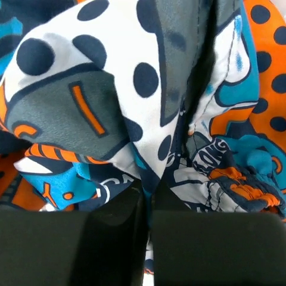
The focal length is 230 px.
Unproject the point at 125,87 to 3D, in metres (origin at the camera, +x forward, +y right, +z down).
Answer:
(0.086, -0.006, -0.020)

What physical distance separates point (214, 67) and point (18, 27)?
11.1cm

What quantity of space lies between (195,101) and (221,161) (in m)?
0.044

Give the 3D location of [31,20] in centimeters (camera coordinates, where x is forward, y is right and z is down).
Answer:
(13.5, -6.2, -6.8)

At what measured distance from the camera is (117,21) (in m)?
0.082

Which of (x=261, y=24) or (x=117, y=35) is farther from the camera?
(x=261, y=24)

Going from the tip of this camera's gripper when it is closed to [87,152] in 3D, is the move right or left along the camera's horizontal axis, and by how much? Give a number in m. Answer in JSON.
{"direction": "left", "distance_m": 0.027}

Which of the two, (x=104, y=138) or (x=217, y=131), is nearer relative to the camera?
(x=104, y=138)

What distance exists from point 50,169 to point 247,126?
12.3 centimetres

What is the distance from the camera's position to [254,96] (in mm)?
130

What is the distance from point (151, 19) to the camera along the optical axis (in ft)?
0.265

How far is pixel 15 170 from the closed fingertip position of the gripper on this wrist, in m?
0.084

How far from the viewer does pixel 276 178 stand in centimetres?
14.4

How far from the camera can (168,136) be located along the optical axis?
0.103 meters

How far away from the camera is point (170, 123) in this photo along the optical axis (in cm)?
10.1

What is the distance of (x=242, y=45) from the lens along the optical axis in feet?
0.371

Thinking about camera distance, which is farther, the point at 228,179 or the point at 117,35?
the point at 228,179

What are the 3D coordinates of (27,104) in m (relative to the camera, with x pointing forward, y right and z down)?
(0.086, -0.041, -0.013)

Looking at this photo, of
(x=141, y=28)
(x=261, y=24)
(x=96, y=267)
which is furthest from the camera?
(x=261, y=24)

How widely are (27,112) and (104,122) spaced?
2.8 cm

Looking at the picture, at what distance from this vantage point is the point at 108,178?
0.443 feet

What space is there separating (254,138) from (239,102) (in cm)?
2.9

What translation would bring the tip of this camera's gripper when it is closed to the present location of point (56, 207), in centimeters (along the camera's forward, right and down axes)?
(0.2, -5.9, 2.1)

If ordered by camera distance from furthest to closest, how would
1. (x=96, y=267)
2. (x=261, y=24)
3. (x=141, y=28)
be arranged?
(x=261, y=24)
(x=141, y=28)
(x=96, y=267)

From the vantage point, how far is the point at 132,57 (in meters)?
0.083

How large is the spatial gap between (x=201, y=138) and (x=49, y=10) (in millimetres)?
114
